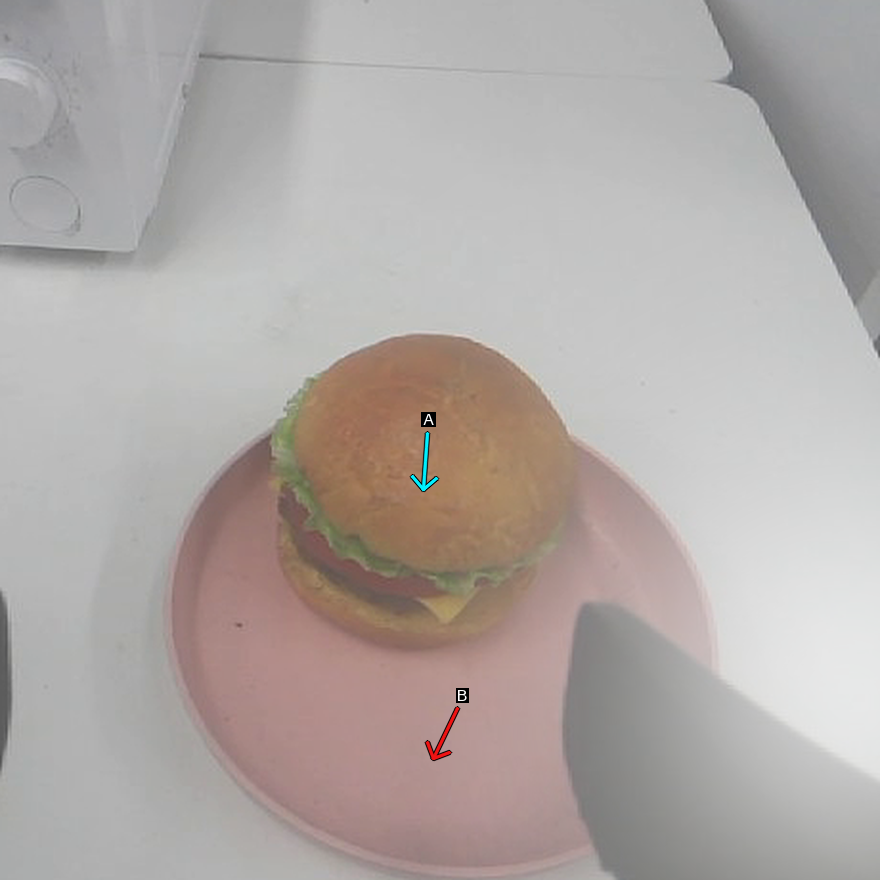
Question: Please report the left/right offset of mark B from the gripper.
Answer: 5.2cm right

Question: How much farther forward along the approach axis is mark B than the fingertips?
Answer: roughly 17.6cm

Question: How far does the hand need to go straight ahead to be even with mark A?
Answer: roughly 19.7cm

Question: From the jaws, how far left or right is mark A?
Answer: 4.7cm right

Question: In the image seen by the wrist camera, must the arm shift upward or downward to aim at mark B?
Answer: down

